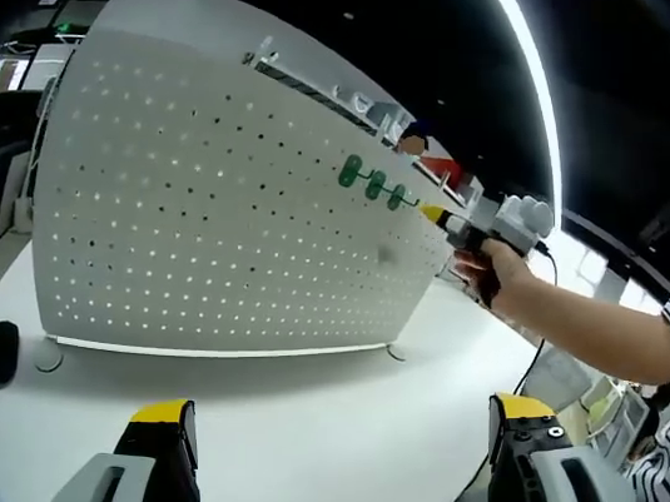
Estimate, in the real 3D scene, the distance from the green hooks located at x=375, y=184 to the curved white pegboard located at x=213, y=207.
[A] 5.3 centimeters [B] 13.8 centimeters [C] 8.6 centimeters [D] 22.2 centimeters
D
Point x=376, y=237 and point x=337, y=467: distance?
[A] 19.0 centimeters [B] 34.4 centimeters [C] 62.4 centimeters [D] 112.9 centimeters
B
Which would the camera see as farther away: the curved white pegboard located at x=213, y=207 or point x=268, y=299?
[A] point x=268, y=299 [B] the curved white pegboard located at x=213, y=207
A
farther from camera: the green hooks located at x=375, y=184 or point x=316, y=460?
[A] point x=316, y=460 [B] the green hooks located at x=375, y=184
B
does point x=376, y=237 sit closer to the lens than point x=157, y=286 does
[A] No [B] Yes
A
